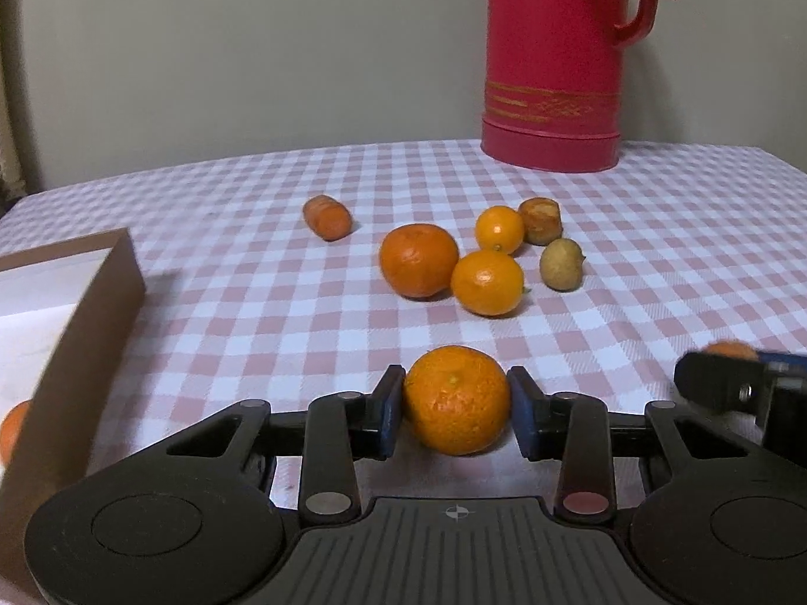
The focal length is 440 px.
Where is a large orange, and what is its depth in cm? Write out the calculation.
Pixel: (456, 391)
Opposite edges: (456, 345), (456, 455)
Size in pixels = 455 - 345 = 110 px
Actual size ~ 3.6 cm
Depth = focal length * actual size / size in pixels = 440 * 3.6 / 110 = 14.4 cm
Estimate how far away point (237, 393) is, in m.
0.170
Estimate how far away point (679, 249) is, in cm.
28.3
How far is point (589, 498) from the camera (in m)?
0.062
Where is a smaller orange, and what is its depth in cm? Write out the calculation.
Pixel: (498, 229)
Opposite edges: (476, 224), (524, 233)
Size in pixels = sqrt((524 - 476)**2 + (233 - 224)**2) = 49 px
Actual size ~ 3.0 cm
Depth = focal length * actual size / size in pixels = 440 * 3.0 / 49 = 26.9 cm
